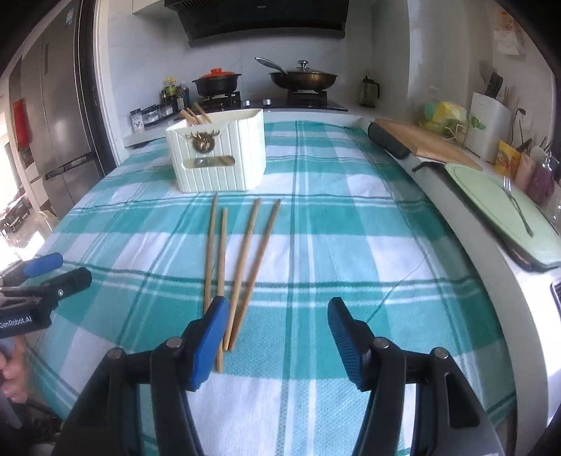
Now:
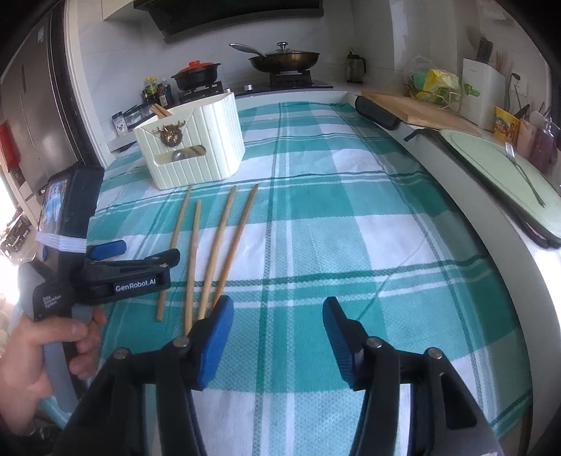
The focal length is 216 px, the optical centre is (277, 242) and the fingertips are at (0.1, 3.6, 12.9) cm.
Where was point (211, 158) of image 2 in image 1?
[238, 169]
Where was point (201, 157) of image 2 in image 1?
[229, 167]
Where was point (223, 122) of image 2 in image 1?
[254, 137]
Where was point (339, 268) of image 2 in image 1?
[353, 278]
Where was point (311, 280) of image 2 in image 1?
[329, 287]
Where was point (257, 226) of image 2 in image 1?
[282, 237]
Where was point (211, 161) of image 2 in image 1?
[238, 172]
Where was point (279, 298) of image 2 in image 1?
[302, 300]
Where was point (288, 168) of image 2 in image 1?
[307, 187]
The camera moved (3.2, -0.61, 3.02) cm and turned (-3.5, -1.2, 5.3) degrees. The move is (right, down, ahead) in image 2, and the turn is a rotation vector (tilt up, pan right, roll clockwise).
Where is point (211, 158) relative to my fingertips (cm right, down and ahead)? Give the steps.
Same point in image 1: (238, 169)
Lens distortion: too large to triangulate
Depth ≈ 29.6 cm
Right of the camera ≈ -9.9 cm
Down from the camera ≈ -12.6 cm
Offset = (right, down, depth) - fingertips = (-9.9, -12.6, 29.6) - (0.1, 3.6, 12.9) = (-10.0, -16.2, 16.7) cm
Is that point where the fingertips would close? no
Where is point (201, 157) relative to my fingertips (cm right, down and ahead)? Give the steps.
Same point in image 1: (229, 167)
Lens distortion: too large to triangulate
Depth ≈ 29.4 cm
Right of the camera ≈ -11.4 cm
Down from the camera ≈ -12.9 cm
Offset = (right, down, depth) - fingertips = (-11.4, -12.9, 29.4) - (0.1, 3.6, 12.9) = (-11.5, -16.5, 16.5) cm
Is that point where the fingertips would close? no
